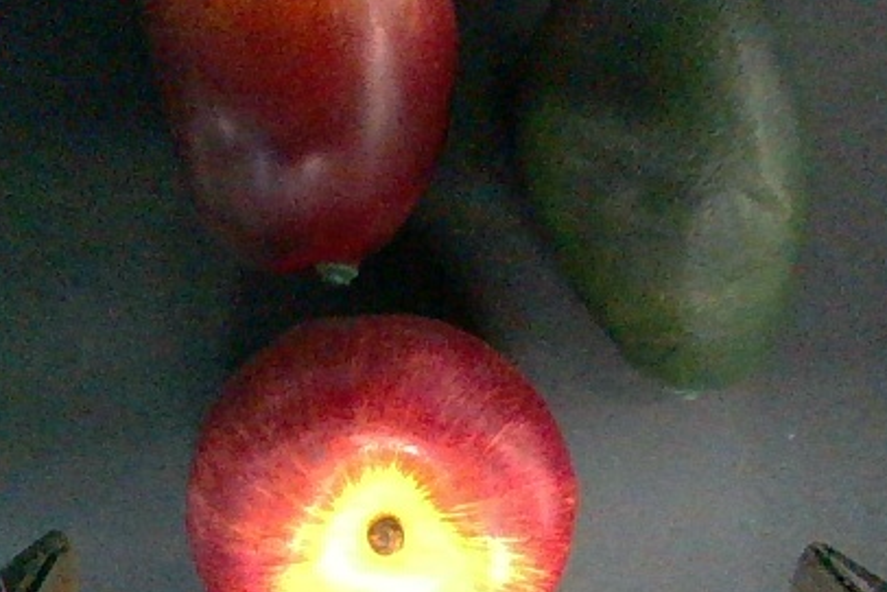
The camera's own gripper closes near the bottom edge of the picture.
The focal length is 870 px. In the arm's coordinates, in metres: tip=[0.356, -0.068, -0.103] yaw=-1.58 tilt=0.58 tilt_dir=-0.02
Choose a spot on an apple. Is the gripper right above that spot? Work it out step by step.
Apple: at (383, 529)
Going straight down, the gripper lands at: (402, 520)
Gap right in the image ≈ -0.003 m
Gap up in the image ≈ -0.002 m
Image right, in the arm's axes = (cos(yaw), sin(yaw)) = (cos(-1.58), sin(-1.58)) = (-0.009, -1.000)
Image up, in the arm's axes = (-sin(yaw), cos(yaw)) = (1.000, -0.009)
Move = gap right * image right + gap up * image up = -0.003 * (-0.009, -1.000) + (-0.002) * (1.000, -0.009) = (-0.002, 0.003) m
Target = tip + move = (0.356, -0.068) + (-0.002, 0.003) = (0.354, -0.065) m
Distance to move = sqrt((-0.002)^2 + 0.003^2) = 0.004 m
Lined up (within 0.02 m)? 0.004 < 0.02, so yes
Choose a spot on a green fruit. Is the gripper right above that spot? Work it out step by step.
Green fruit: at (667, 147)
Going straight down, the gripper lands at: (402, 520)
Gap right in the image ≈ 0.049 m
Gap up in the image ≈ 0.069 m
Image right, in the arm's axes = (cos(yaw), sin(yaw)) = (cos(-1.58), sin(-1.58)) = (-0.009, -1.000)
Image up, in the arm's axes = (-sin(yaw), cos(yaw)) = (1.000, -0.009)
Move = gap right * image right + gap up * image up = 0.049 * (-0.009, -1.000) + 0.069 * (1.000, -0.009) = (0.069, -0.050) m
Target = tip + move = (0.356, -0.068) + (0.069, -0.050) = (0.425, -0.118) m
Distance to move = sqrt(0.069^2 + (-0.050)^2) = 0.085 m
Lined up (within 0.02 m)? 0.085 >= 0.02, so no
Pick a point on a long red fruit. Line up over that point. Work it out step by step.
Long red fruit: at (296, 38)
Going straight down, the gripper lands at: (402, 520)
Gap right in the image ≈ -0.020 m
Gap up in the image ≈ 0.086 m
Image right, in the arm's axes = (cos(yaw), sin(yaw)) = (cos(-1.58), sin(-1.58)) = (-0.009, -1.000)
Image up, in the arm's axes = (-sin(yaw), cos(yaw)) = (1.000, -0.009)
Move = gap right * image right + gap up * image up = -0.020 * (-0.009, -1.000) + 0.086 * (1.000, -0.009) = (0.086, 0.019) m
Target = tip + move = (0.356, -0.068) + (0.086, 0.019) = (0.442, -0.049) m
Distance to move = sqrt(0.086^2 + 0.019^2) = 0.088 m
Lined up to begin with (within 0.02 m)? 0.088 >= 0.02, so no
